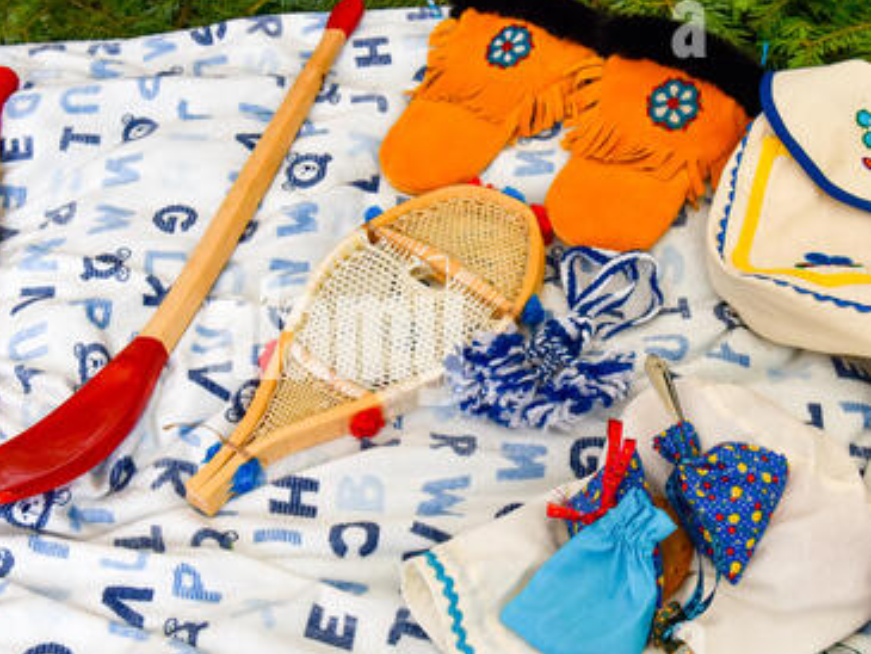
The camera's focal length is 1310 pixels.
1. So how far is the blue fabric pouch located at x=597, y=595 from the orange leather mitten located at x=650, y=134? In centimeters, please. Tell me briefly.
About 48.8cm.
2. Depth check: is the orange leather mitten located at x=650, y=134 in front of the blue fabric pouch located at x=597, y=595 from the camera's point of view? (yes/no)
No
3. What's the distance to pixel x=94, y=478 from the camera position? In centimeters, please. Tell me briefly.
The camera is 111.3cm from pixel x=94, y=478.
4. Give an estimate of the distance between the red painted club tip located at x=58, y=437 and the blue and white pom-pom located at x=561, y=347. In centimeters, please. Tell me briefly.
Around 43.2cm, point to point.
